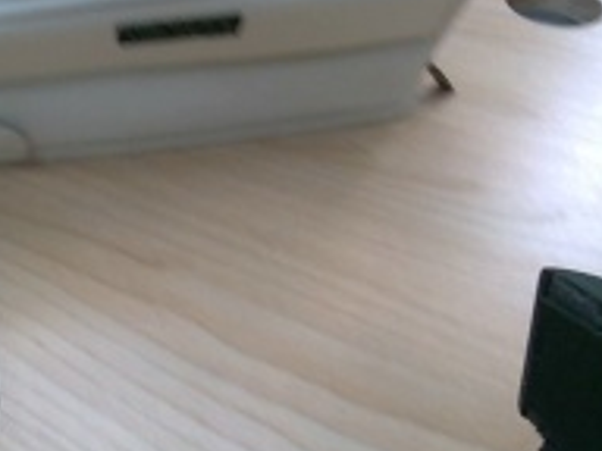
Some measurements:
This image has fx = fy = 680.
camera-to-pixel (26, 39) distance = 8 inches
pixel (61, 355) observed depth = 8 inches
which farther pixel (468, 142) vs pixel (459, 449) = Pixel (468, 142)
